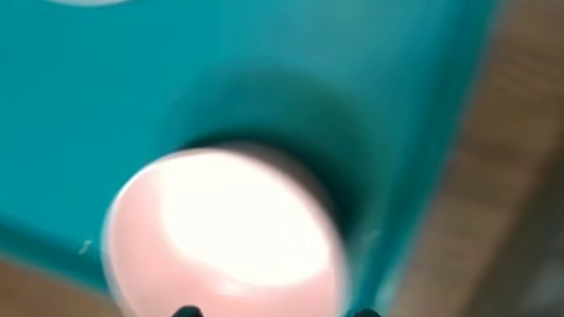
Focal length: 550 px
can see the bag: No
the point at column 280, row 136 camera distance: 292 millimeters
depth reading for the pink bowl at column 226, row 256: 309 millimeters
